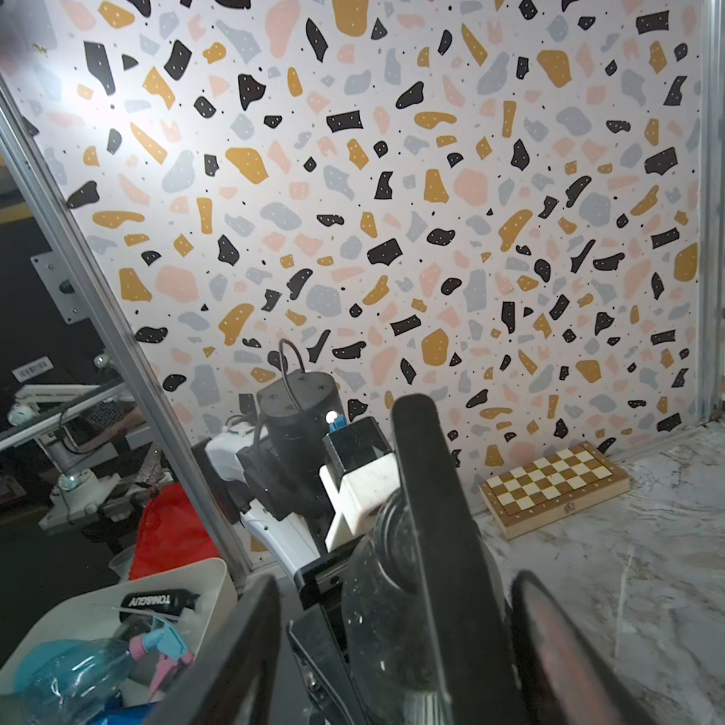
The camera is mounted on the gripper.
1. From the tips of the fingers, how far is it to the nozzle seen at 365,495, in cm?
10.8 cm
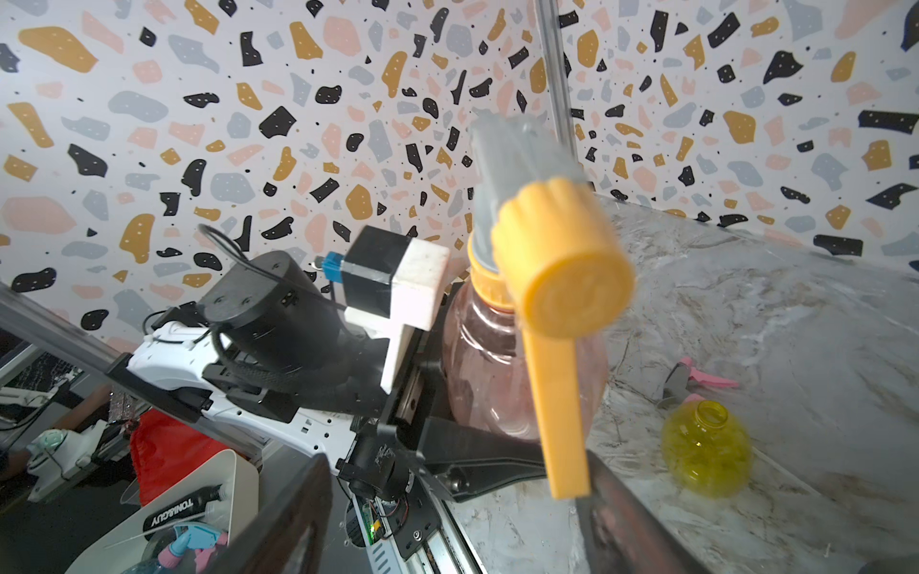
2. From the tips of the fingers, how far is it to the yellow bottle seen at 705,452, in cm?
39.0 cm
